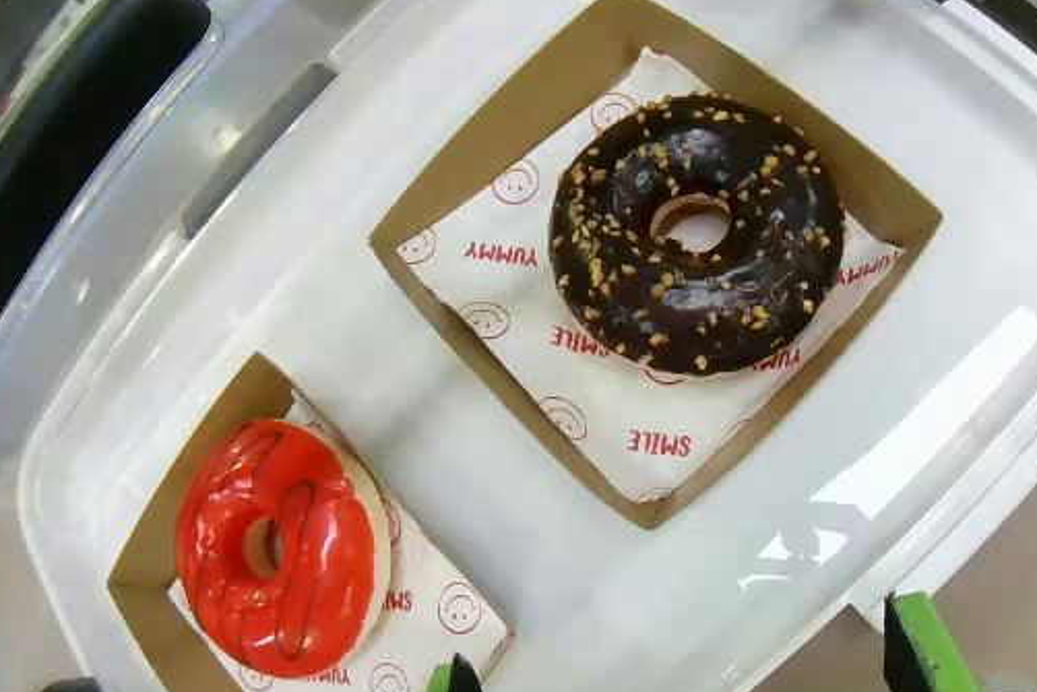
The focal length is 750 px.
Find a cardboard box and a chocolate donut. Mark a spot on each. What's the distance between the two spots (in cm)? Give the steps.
Cardboard box: at (589, 56), depth ≈ 25.6 cm
Chocolate donut: at (676, 310), depth ≈ 21.6 cm
Gap across the image ≈ 10.3 cm
Depth gap = 25.6 − 21.6 = 4.0 cm
Distance = √(gap across the image² + depth gap²) = √(10.3² + 4.0²) = 11.0 cm
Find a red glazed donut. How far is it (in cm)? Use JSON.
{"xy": [290, 614], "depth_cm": 23.2}
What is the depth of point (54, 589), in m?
0.28
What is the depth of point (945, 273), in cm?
23.1
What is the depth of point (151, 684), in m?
0.26
